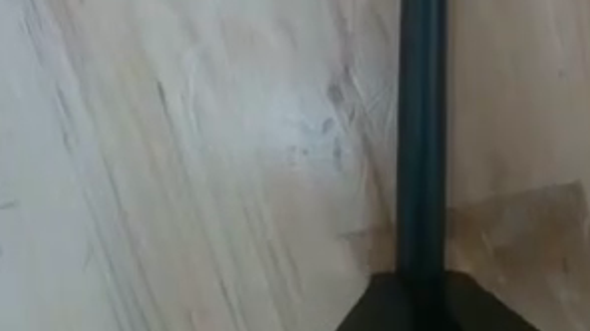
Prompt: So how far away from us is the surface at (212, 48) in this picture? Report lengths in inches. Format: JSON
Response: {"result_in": 4.3}

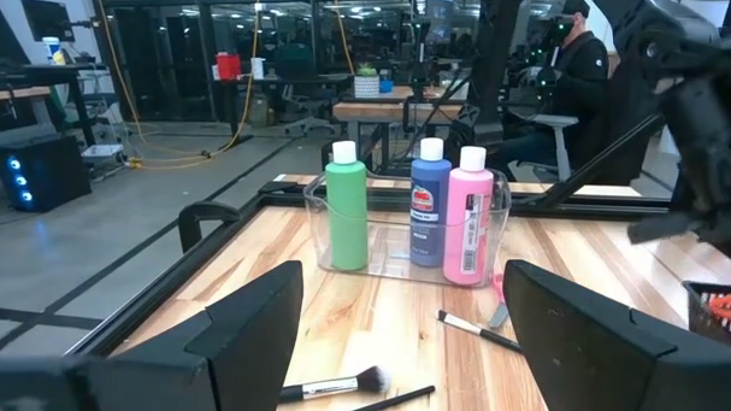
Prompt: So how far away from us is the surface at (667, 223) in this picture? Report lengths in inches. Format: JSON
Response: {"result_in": 13.3}

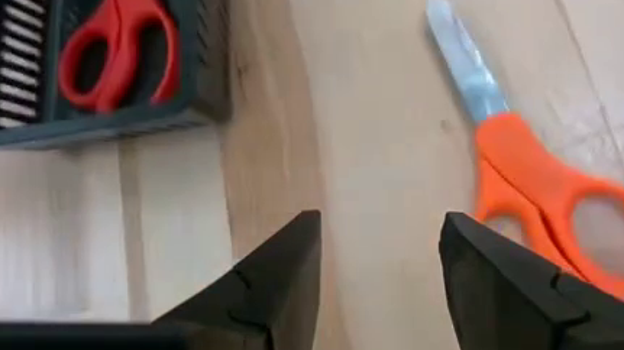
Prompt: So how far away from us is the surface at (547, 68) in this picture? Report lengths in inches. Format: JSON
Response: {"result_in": 6.0}

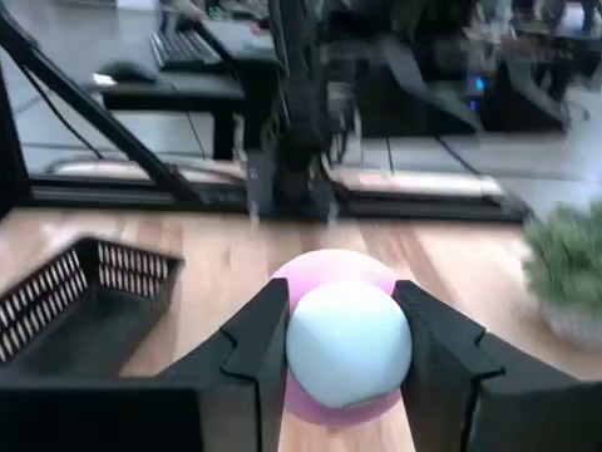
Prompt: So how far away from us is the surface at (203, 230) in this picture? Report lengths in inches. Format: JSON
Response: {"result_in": 20.7}

